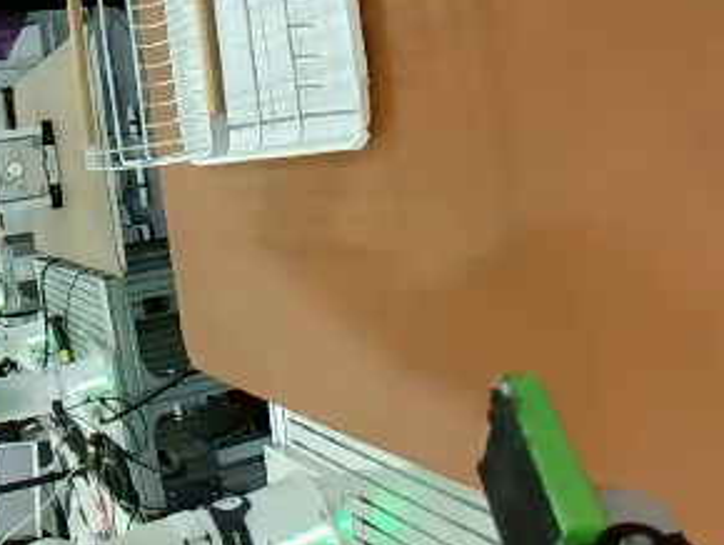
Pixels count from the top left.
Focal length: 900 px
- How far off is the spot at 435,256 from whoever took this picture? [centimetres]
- Around 69.1 centimetres.
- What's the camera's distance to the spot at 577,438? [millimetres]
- The spot at 577,438 sits about 580 millimetres away.
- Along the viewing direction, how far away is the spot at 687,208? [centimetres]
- Roughly 47.1 centimetres.
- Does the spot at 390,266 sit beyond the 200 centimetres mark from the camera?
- no
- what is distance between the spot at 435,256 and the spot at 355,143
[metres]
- Just about 0.121 metres.
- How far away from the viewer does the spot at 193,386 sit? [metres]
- Somewhere near 2.256 metres.
